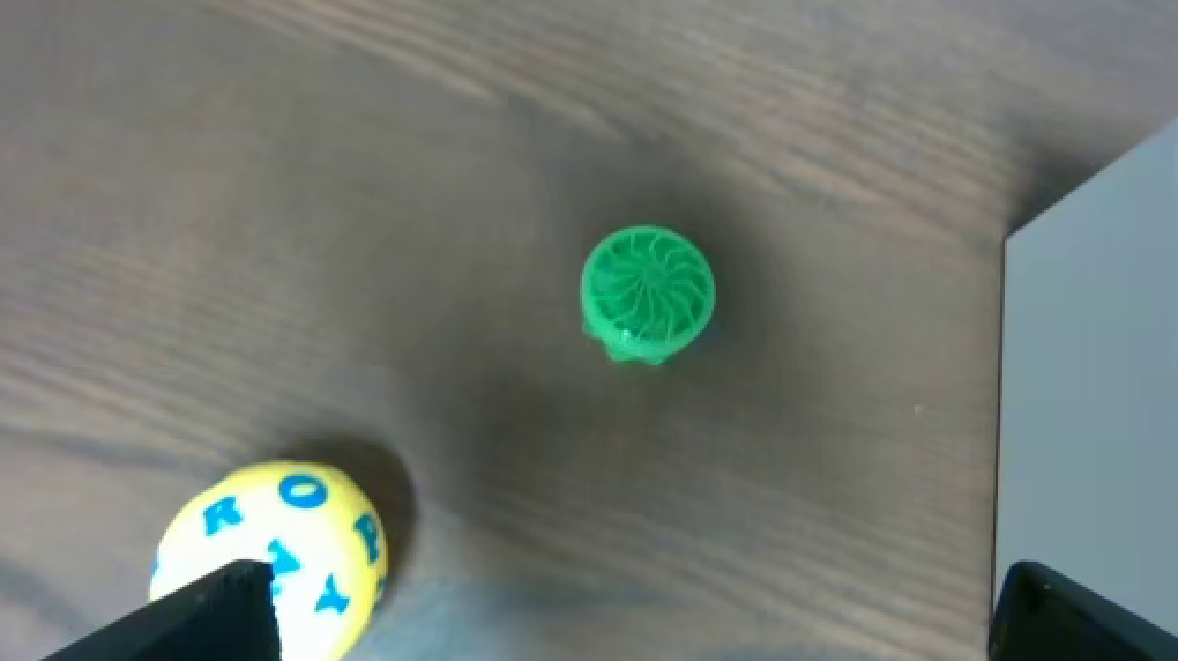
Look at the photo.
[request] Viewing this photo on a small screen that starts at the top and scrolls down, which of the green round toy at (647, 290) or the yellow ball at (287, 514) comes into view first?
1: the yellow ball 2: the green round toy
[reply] 2
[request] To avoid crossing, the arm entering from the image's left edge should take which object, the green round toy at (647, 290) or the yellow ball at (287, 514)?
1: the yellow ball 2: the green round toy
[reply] 1
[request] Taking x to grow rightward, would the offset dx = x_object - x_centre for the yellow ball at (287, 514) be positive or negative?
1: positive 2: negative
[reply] 2
